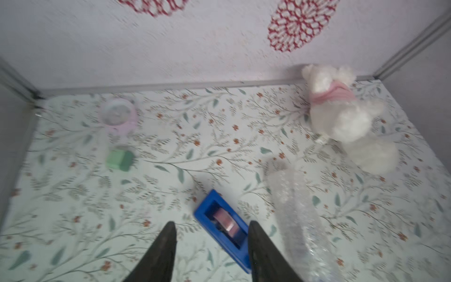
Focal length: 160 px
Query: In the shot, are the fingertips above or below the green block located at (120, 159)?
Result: Below.
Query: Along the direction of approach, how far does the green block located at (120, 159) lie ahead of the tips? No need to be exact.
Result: 0.23 metres.
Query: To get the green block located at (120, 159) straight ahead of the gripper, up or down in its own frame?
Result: Down.
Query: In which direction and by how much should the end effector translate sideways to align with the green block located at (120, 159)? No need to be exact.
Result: Left 0.21 metres.
